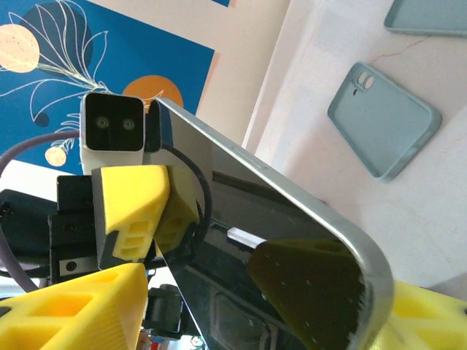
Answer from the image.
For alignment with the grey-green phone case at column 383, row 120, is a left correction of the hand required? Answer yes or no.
No.
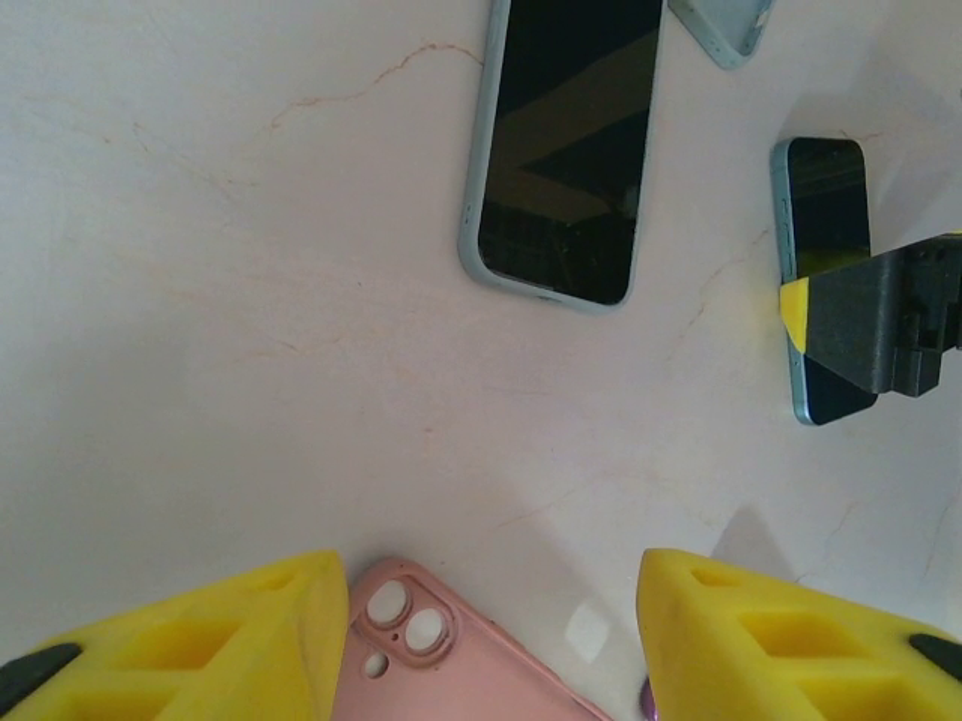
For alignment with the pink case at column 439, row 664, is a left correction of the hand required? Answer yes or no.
Yes.
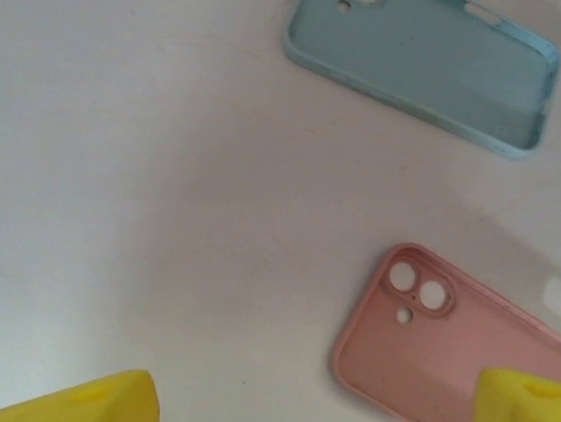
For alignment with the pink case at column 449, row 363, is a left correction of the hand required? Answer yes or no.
No.
